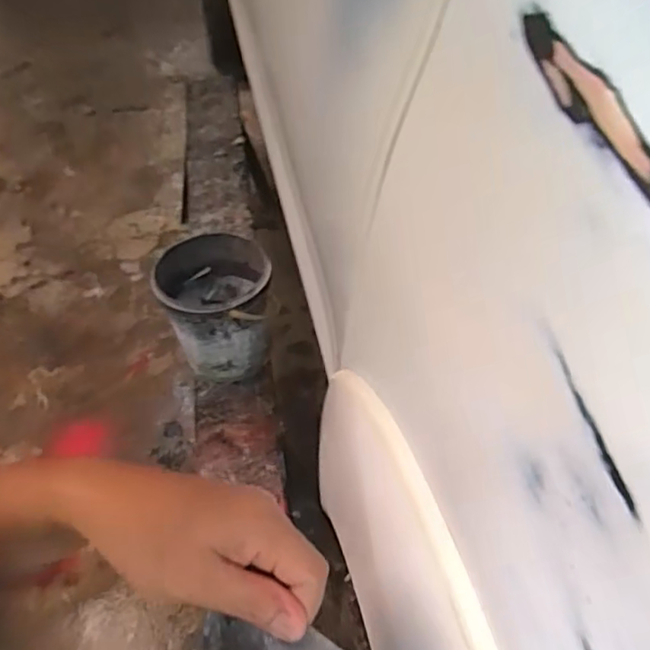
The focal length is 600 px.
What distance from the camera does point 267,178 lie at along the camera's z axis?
8.516ft

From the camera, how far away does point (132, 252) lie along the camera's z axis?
2346 millimetres

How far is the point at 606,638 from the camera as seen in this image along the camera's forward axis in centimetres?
26.3

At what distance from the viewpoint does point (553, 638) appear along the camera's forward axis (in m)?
0.299

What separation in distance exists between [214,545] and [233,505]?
0.071 feet

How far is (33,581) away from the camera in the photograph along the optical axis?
1400 mm

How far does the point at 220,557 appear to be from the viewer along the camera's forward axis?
295 millimetres

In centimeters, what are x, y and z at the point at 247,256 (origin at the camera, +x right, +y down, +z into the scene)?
(-16.3, -13.9, 132.4)

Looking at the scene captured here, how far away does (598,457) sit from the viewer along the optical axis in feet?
0.906

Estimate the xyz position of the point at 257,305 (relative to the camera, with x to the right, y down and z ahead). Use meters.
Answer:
(-0.135, -0.033, 1.245)

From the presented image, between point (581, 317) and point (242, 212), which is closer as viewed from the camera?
point (581, 317)

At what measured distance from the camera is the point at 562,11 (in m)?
0.335

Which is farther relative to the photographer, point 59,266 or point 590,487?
point 59,266

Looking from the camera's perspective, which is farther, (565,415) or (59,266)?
(59,266)

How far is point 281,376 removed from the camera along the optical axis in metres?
1.922

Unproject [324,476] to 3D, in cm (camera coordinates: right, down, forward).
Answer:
(0.0, 16.6, 64.2)

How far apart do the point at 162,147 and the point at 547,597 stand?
2775mm

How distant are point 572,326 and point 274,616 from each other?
0.209 metres

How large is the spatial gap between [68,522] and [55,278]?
210.2 centimetres

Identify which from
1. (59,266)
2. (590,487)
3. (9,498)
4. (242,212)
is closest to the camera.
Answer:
(590,487)

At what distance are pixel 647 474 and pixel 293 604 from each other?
0.592 ft

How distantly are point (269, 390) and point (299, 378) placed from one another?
0.558 meters

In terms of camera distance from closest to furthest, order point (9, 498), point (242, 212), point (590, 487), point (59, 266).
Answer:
point (590, 487), point (9, 498), point (242, 212), point (59, 266)
